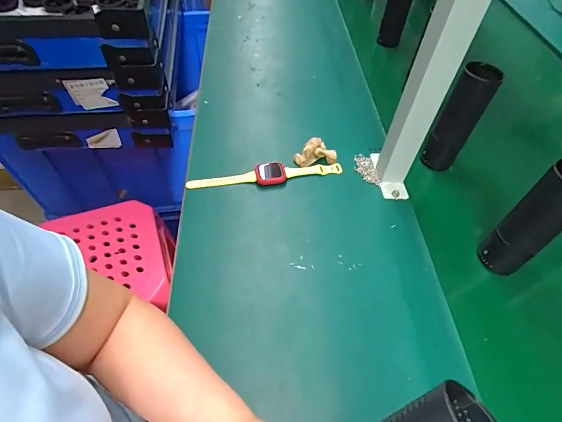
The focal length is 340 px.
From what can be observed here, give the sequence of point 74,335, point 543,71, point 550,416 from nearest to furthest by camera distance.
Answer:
point 74,335, point 550,416, point 543,71

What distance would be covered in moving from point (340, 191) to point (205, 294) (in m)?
0.248

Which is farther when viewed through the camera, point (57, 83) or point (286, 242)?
point (57, 83)

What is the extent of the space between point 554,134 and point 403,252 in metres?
0.980

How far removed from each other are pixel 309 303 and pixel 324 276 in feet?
0.137

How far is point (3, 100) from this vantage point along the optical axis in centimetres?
54.7

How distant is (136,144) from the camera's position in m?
0.643

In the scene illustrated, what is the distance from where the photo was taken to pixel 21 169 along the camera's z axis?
74.0cm

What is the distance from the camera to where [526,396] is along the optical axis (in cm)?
47.0

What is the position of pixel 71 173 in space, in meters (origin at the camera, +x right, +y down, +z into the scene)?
(-0.478, -0.085, 0.783)

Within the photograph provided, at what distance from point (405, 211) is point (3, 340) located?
1.564 ft

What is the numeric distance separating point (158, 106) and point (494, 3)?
106.2 cm

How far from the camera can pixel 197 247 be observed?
46.5 cm

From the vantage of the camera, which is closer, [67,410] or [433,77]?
[67,410]

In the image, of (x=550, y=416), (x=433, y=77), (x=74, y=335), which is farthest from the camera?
(x=550, y=416)

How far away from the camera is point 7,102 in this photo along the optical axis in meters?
0.550

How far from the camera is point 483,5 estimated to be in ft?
1.123

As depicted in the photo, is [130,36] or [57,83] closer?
[130,36]

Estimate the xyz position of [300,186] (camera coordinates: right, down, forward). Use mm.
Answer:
(30, -38, 528)

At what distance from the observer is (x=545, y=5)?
1019 millimetres

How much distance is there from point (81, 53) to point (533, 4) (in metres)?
1.219

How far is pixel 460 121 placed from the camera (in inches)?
20.64

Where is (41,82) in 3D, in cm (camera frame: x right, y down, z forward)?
(-36.7, -19.8, 52.7)
